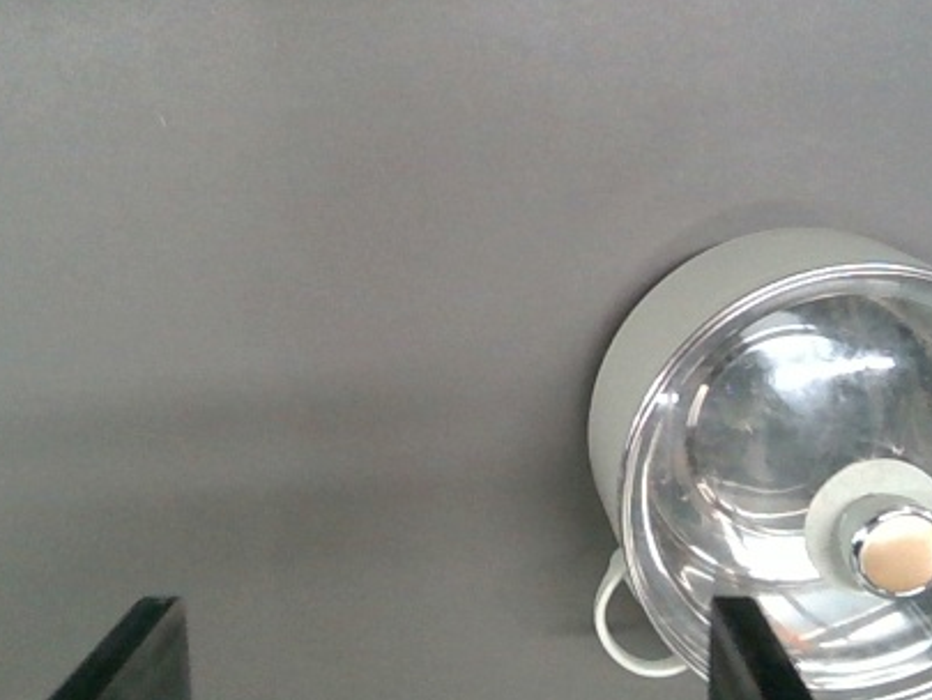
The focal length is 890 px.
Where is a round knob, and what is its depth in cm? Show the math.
Pixel: (900, 551)
Edges: (900, 507), (900, 595)
Span in the image = 595 − 507 = 88 px
Actual span ≈ 3.9 cm
Distance = focal length × actual span / span in the image = 890 × 3.9 / 88 = 39.4 cm
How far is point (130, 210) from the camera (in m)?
0.55
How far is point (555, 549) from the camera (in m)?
0.60
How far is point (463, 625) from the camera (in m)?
0.62
